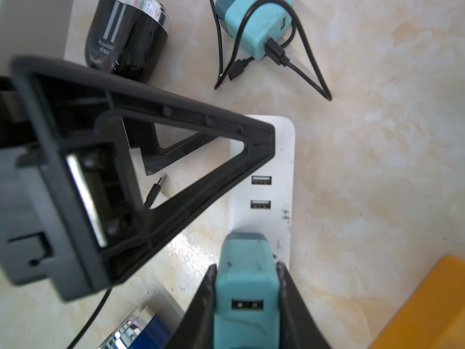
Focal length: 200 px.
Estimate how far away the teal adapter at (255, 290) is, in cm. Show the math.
True size ≈ 2.5 cm
Edges: (215, 290), (279, 290)
Size in pixels = 279 − 215 = 64 px
Depth = focal length × true size / size in pixels = 200 × 2.5 / 64 = 7.8 cm
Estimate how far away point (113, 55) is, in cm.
14.9
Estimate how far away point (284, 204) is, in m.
0.12
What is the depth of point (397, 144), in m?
0.15
